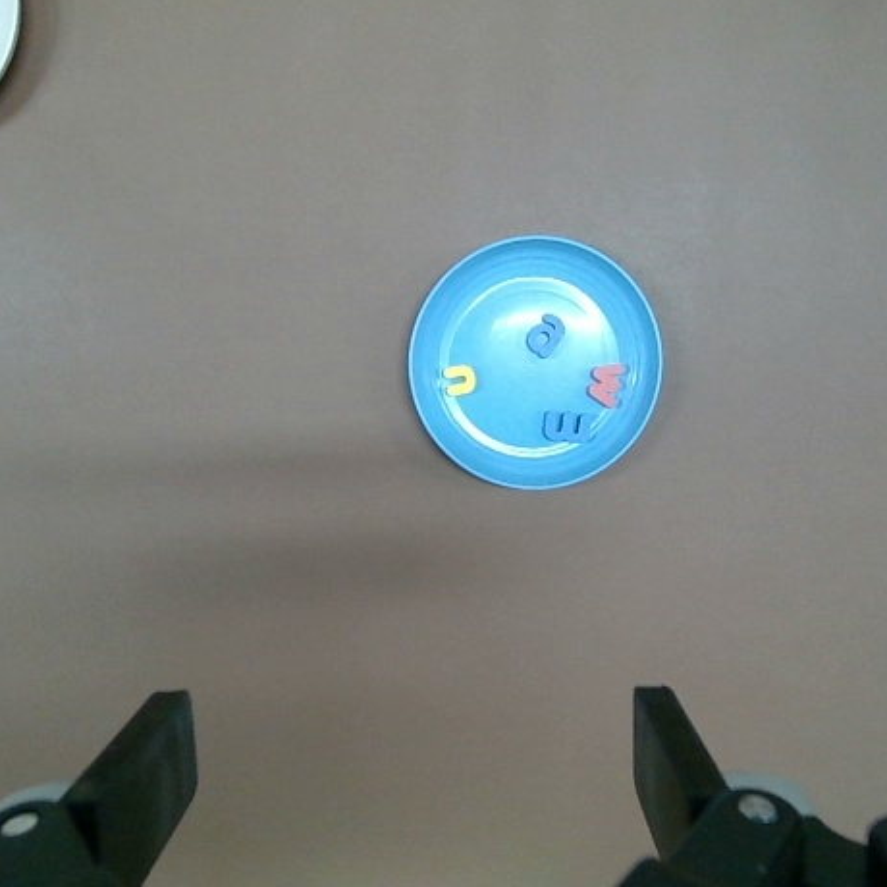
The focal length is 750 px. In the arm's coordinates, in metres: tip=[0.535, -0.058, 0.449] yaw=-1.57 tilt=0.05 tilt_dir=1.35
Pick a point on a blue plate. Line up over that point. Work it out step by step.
Blue plate: at (500, 454)
Going straight down, the gripper lands at: (475, 444)
Error right in the image: about 0.020 m
Error up in the image: about -0.008 m
Image right, in the arm's axes = (cos(yaw), sin(yaw)) = (cos(-1.57), sin(-1.57)) = (0.001, -1.000)
Image up, in the arm's axes = (-sin(yaw), cos(yaw)) = (1.000, 0.001)
Move = error right * image right + error up * image up = 0.020 * (0.001, -1.000) + (-0.008) * (1.000, 0.001) = (-0.008, -0.020) m
New position = tip + move = (0.535, -0.058) + (-0.008, -0.020) = (0.527, -0.078) m
Distance to move = sqrt((-0.008)^2 + (-0.020)^2) = 0.022 m
Already lined up (within 0.02 m)? 0.022 >= 0.02, so no
